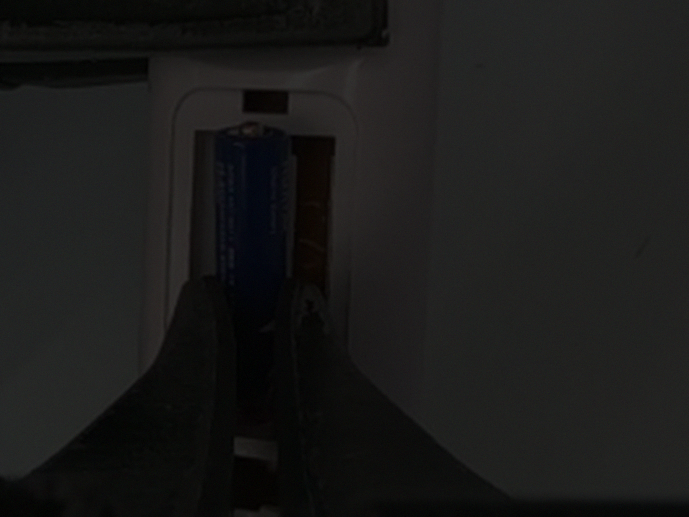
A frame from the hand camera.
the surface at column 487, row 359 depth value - 39.4 centimetres
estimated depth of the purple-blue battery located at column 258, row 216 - 14.0 centimetres
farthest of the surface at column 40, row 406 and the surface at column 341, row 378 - The surface at column 40, row 406
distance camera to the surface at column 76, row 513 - 3.7 centimetres
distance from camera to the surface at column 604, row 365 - 38.3 centimetres
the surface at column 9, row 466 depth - 41.8 centimetres
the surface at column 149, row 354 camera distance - 15.7 centimetres
